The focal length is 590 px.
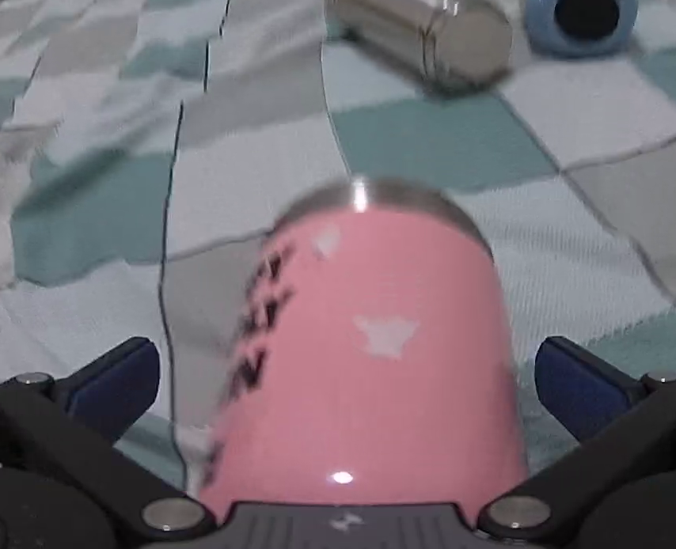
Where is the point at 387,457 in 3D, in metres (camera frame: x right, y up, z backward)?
(0.009, -0.033, -0.104)

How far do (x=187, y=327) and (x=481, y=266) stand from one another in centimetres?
13.2

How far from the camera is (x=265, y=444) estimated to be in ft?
0.373

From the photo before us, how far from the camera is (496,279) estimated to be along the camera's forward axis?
16.2 centimetres

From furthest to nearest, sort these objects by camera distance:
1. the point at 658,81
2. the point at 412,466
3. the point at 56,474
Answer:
the point at 658,81 > the point at 412,466 > the point at 56,474

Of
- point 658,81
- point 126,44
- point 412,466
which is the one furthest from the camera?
point 126,44

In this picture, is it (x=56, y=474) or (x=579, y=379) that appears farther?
(x=579, y=379)

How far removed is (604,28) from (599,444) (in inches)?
13.37

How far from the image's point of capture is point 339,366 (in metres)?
0.122

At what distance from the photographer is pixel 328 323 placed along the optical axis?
13.2cm

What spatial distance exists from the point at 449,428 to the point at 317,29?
390mm

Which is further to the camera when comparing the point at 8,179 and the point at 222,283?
the point at 8,179

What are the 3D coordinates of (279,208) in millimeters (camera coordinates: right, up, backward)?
(-28, 32, -284)

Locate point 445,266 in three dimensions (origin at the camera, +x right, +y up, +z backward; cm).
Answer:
(2.7, 0.2, -14.7)

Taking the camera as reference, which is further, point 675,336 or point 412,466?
point 675,336

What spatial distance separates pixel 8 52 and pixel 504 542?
0.688 metres

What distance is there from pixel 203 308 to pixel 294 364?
126mm

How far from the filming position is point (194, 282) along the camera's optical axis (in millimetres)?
257

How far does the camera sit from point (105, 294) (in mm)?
257

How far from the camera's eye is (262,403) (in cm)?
12.3

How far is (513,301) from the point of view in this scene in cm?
21.9

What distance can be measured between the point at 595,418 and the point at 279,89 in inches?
12.70

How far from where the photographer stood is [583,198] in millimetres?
254
